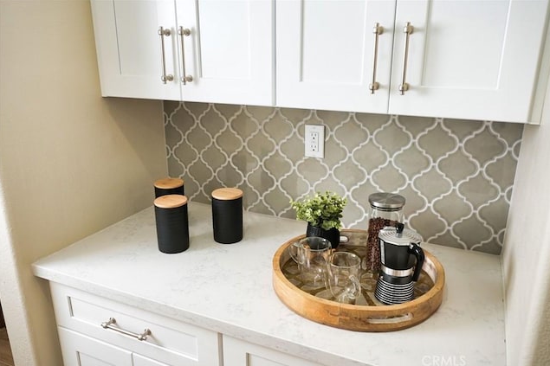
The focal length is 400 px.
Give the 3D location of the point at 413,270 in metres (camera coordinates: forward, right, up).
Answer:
(1.12, 0.38, -0.24)

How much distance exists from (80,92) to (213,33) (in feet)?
1.79

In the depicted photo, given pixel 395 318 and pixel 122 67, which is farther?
pixel 122 67

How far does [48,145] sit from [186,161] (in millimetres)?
610

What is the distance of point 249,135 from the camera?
65.8 inches

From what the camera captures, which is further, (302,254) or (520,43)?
(302,254)

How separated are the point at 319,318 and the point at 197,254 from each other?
0.54 metres

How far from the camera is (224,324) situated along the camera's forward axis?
107 cm

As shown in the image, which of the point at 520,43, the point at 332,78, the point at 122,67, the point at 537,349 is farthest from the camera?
the point at 122,67

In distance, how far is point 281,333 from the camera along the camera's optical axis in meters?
1.02

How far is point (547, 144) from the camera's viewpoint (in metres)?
0.86

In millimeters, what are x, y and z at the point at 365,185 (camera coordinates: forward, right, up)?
(1521, 340, -10)

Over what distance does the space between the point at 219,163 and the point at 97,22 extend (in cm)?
70

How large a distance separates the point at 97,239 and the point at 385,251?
106 cm

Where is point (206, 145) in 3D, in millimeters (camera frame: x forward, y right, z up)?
(1769, -300, 163)

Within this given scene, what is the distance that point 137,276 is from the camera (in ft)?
4.23

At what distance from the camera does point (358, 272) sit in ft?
3.88

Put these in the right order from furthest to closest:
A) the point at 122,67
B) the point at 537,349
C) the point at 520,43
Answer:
the point at 122,67 → the point at 520,43 → the point at 537,349

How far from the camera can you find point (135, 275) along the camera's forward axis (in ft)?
4.24

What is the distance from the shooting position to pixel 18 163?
1.24m

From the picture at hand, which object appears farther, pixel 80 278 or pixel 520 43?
pixel 80 278

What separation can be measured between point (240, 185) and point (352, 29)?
88 centimetres

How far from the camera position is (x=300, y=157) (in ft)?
5.27
